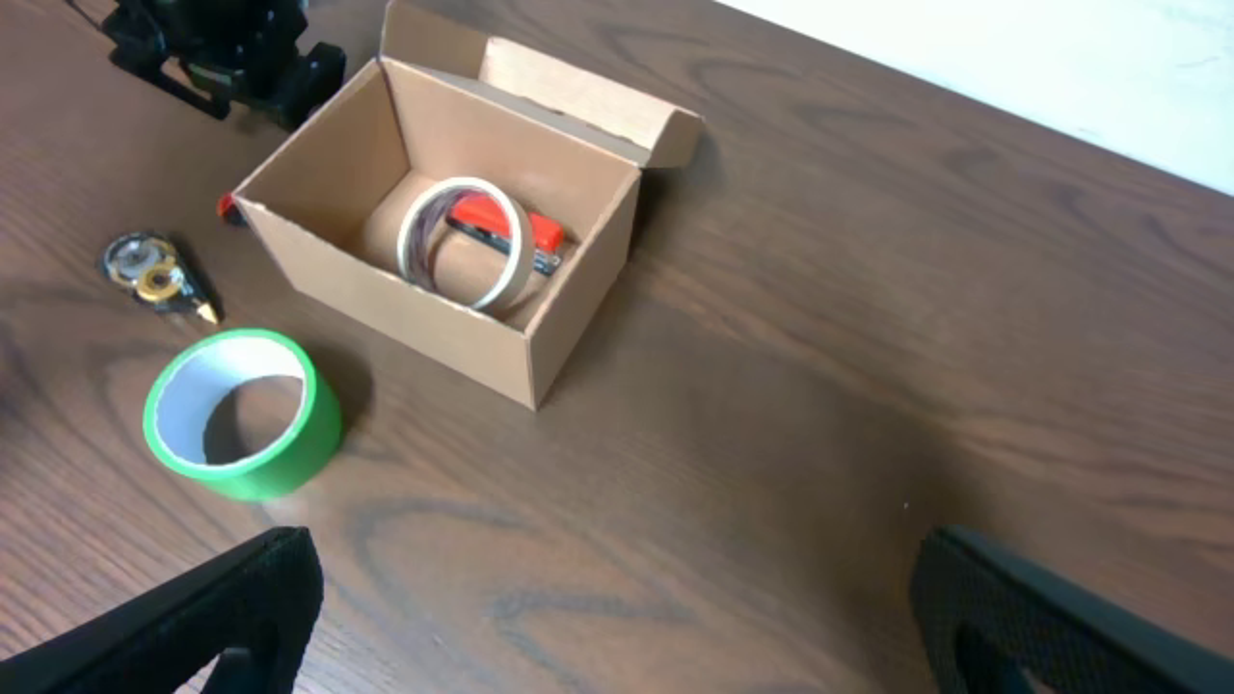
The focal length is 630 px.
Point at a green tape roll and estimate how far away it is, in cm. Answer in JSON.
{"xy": [241, 355], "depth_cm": 37.2}
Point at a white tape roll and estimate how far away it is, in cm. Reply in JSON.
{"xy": [521, 259], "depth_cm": 39.0}
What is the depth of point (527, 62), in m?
0.503
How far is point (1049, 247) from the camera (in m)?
0.495
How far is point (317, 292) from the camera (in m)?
0.409
